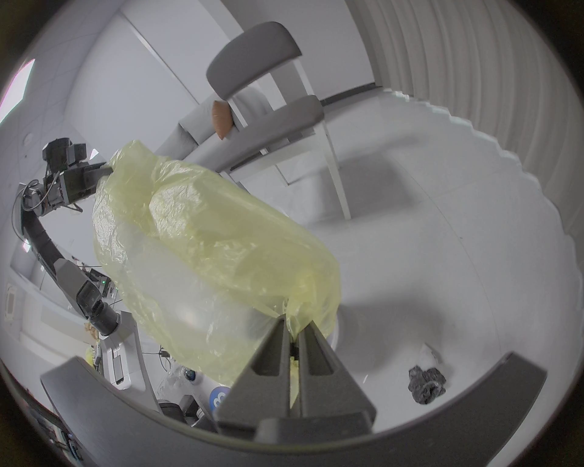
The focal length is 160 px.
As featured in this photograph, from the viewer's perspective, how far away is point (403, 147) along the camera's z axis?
0.706m

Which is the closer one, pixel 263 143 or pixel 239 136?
pixel 263 143

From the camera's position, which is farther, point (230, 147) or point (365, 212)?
point (365, 212)

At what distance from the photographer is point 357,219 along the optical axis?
2.056ft

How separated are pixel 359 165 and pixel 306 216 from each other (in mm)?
418

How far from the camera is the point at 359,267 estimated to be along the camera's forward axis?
1.718ft

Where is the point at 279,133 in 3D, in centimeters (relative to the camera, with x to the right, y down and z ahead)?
(-3.1, -25.0, 35.3)

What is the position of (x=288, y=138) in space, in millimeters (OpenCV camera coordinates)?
(-8, -255, 381)

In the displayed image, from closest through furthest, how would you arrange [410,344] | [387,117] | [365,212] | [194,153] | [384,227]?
[410,344]
[384,227]
[365,212]
[387,117]
[194,153]

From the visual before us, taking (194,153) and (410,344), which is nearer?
(410,344)

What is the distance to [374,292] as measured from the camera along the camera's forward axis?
45.7 cm

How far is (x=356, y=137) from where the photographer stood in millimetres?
938

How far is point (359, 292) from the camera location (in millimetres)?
480

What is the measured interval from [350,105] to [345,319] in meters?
1.916

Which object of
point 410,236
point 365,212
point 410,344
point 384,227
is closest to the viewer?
point 410,344

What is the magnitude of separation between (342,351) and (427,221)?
0.546m

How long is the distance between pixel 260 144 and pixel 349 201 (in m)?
0.481

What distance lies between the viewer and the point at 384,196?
0.617 metres

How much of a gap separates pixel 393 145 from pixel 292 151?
0.736 metres

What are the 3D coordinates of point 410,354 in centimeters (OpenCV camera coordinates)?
(33.8, 34.3, 30.8)

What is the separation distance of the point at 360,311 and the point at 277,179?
94.7cm

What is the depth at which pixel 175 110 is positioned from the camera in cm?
137.2

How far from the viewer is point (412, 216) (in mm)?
512
